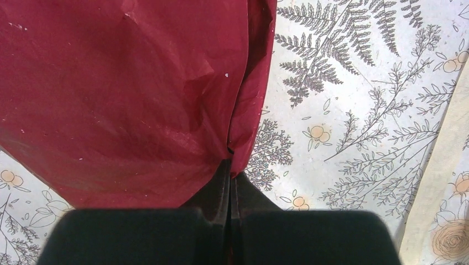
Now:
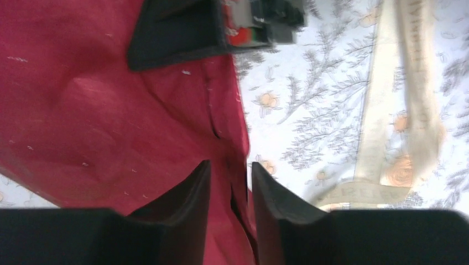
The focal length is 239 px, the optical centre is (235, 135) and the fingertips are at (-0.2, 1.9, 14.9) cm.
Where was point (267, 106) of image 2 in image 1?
[316, 140]
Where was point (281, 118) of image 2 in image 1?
[328, 155]
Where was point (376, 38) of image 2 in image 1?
[455, 86]
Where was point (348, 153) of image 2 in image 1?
[394, 205]
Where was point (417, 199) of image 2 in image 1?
out of view
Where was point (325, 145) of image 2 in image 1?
[370, 192]
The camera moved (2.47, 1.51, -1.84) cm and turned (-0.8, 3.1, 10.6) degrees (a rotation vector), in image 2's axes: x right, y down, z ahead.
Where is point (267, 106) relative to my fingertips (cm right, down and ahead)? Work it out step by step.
In image 1: (316, 140)
Lens distortion: small
Corrected for the turn = (316, 140) rotated by (0.8, -3.1, -10.6) degrees = (301, 123)
Shift in x = 301 − 267 = 34 px
Pixels from centre = 301 − 235 = 66 px
Depth = (focal length × move right − pixels from centre × move ahead) ÷ shift = (239 × 2.47 − 66 × (-1.84)) ÷ 34 = (590.33 − (-121.44)) ÷ 34 = 711.77 ÷ 34 = 20.9 cm
Right of the camera = (x − centre x) × depth ÷ focal length = (267 − 235) × 20.9 ÷ 239 = 2.8 cm
Down from the camera = (y − centre y) × depth ÷ focal length = (106 − 135) × 20.9 ÷ 239 = -2.5 cm
Offset = (right, down, depth) − fingertips = (2.8, -2.5, 20.9) − (-0.2, 1.9, 14.9) = (3.0, -4.4, 6.0) cm
Between the fingers? no
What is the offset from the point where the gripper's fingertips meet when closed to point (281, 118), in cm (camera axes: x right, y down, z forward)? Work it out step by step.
In image 1: (328, 155)
Lens distortion: small
Corrected for the turn = (328, 155) rotated by (0.8, -3.1, -10.6) degrees = (315, 135)
Shift in x = 315 − 281 = 34 px
Pixels from centre = 315 − 235 = 80 px
Depth = (focal length × move right − pixels from centre × move ahead) ÷ shift = (239 × 2.47 − 80 × (-1.84)) ÷ 34 = (590.33 − (-147.2)) ÷ 34 = 737.53 ÷ 34 = 21.7 cm
Right of the camera = (x − centre x) × depth ÷ focal length = (281 − 235) × 21.7 ÷ 239 = 4.2 cm
Down from the camera = (y − centre y) × depth ÷ focal length = (118 − 135) × 21.7 ÷ 239 = -1.5 cm
Offset = (right, down, depth) − fingertips = (4.2, -1.5, 21.7) − (-0.2, 1.9, 14.9) = (4.4, -3.4, 6.8) cm
Between the fingers? no
